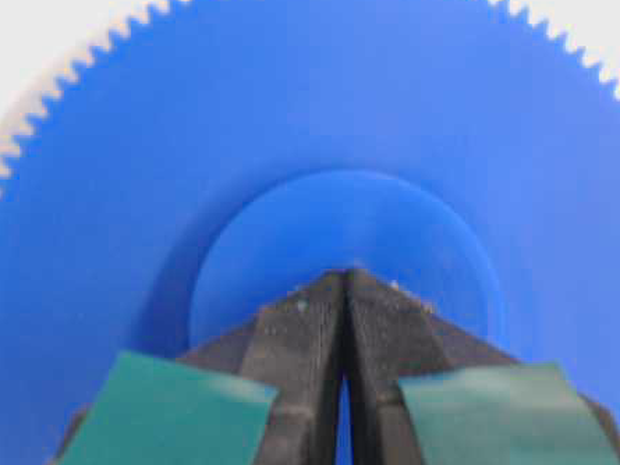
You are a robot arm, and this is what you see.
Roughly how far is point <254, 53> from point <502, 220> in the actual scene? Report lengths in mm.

56

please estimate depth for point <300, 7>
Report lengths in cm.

16.8

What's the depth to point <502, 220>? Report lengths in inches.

5.9

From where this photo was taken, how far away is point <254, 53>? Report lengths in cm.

16.7

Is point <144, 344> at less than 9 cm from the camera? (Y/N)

N

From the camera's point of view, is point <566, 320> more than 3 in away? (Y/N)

Y

